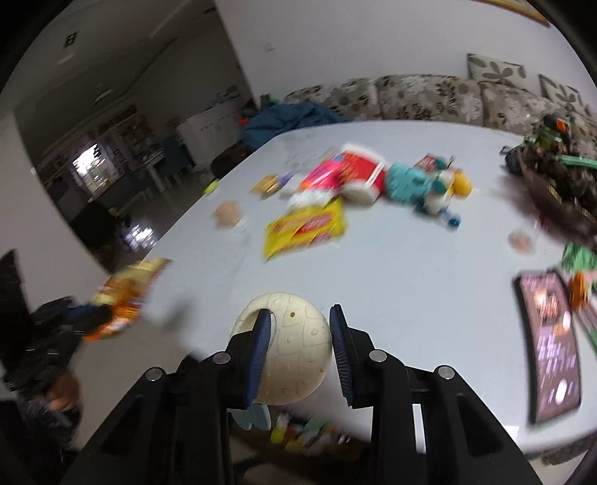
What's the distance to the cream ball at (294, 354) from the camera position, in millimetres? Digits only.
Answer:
105
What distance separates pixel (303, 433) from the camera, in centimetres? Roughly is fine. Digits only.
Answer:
59
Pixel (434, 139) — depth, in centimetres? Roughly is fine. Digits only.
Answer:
45
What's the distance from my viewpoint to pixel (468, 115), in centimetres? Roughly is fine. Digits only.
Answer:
100
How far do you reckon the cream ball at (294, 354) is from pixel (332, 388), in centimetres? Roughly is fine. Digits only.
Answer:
10
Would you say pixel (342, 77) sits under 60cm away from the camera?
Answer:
No.
